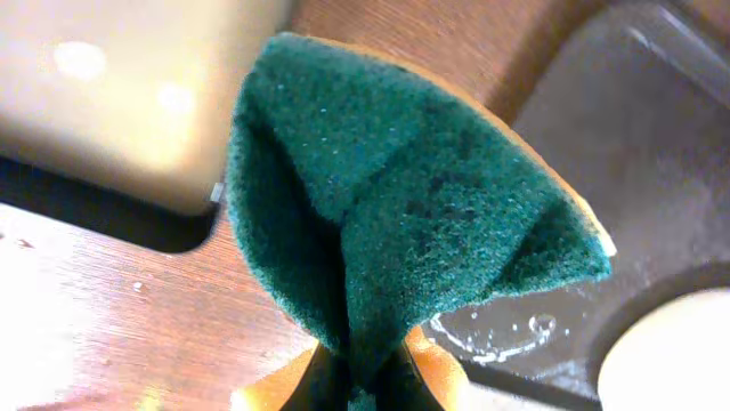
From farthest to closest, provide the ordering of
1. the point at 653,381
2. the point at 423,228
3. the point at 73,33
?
the point at 653,381, the point at 73,33, the point at 423,228

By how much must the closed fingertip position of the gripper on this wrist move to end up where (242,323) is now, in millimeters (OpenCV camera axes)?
(-96, 58, 193)

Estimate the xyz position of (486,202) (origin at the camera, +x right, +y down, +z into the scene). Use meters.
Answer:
(0.022, -0.001, 0.068)

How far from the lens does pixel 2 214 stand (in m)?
0.229

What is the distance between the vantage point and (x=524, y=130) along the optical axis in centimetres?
24.7

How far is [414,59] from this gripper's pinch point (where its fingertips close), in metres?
0.177

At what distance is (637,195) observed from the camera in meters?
0.281

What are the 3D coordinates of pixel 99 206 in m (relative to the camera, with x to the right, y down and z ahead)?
(-0.156, 0.000, 0.214)

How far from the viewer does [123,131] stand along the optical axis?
0.213 meters

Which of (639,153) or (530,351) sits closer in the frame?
(639,153)

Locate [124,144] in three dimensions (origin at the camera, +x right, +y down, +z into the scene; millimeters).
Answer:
(-142, -36, 216)

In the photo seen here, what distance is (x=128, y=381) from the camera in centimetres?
30.0

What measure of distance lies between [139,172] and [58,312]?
13.4 cm

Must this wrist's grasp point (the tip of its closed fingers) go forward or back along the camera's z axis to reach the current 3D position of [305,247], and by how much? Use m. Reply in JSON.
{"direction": "back", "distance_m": 0.019}

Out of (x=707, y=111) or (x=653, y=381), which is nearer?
(x=707, y=111)

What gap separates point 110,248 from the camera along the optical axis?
0.815ft

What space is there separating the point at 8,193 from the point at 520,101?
299 mm

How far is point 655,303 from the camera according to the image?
33.6cm

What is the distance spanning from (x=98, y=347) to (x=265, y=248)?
0.977 feet

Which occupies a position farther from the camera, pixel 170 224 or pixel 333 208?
pixel 170 224

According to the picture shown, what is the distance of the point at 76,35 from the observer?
0.624 ft

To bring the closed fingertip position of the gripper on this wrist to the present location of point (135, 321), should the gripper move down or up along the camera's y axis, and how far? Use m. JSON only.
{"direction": "down", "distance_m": 0.053}

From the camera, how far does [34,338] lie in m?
0.271

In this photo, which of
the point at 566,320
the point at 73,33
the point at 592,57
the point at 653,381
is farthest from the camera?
the point at 653,381

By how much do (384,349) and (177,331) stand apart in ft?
0.877

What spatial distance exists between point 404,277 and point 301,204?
25mm

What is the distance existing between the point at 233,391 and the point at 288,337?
0.250ft
